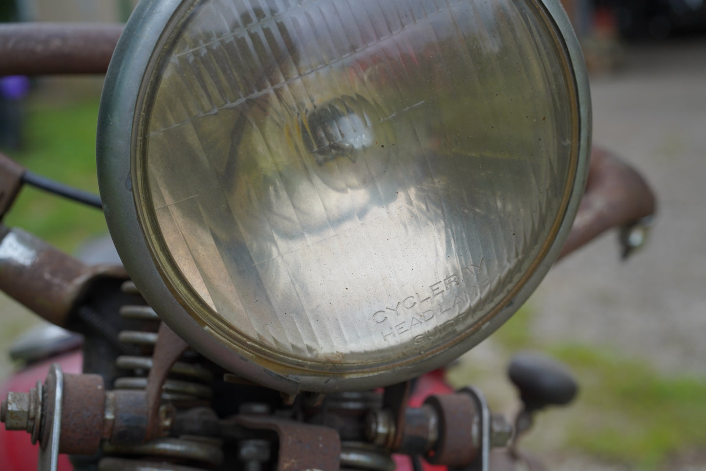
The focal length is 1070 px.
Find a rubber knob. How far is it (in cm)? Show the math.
Position in the image: (542, 380)
Edges: (510, 363), (573, 397)
Size in pixels = √((573 − 510)² + (397 − 363)²) = 72 px
Physical size ≈ 4.0 cm
Depth = focal length × physical size ÷ size in pixels = 1070 × 4.0 ÷ 72 = 59.4 cm
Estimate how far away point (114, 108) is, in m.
0.38
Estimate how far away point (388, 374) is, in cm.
42.4
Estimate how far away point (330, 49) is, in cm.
40.4
